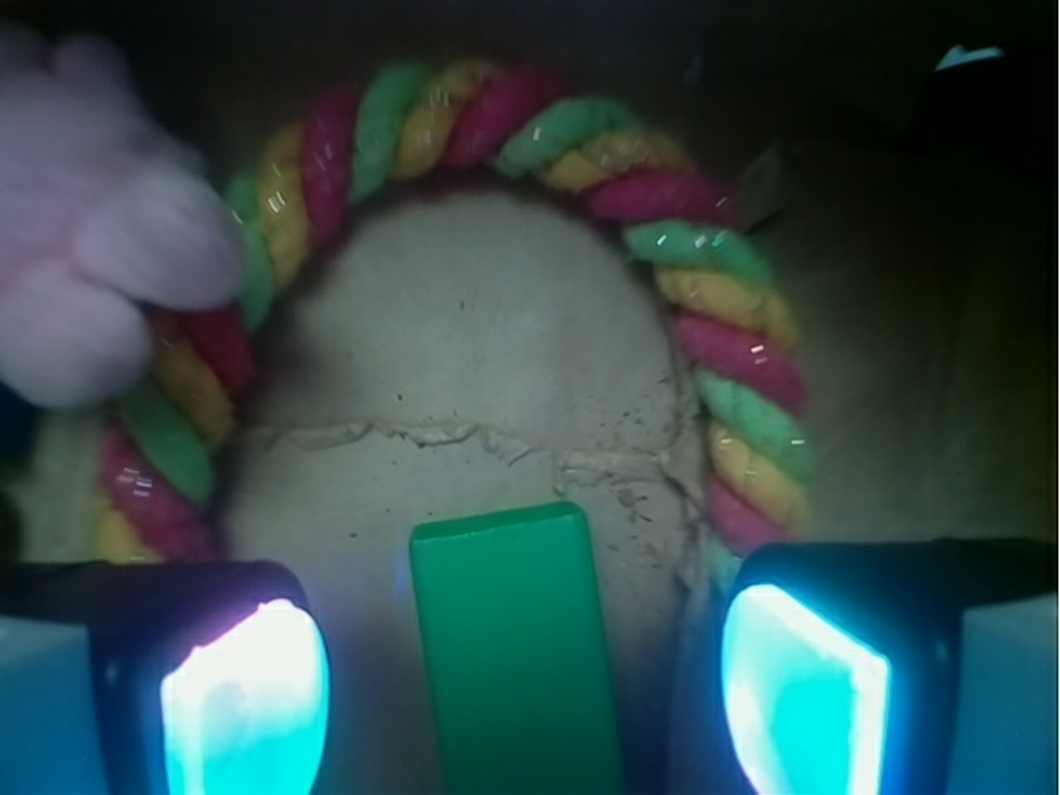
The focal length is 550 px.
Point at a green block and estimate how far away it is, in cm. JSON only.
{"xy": [505, 580], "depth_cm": 8.8}
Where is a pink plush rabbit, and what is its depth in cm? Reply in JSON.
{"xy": [116, 227], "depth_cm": 6.2}
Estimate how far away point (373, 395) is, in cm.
10.3
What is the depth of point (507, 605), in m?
0.087
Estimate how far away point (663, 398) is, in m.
0.106
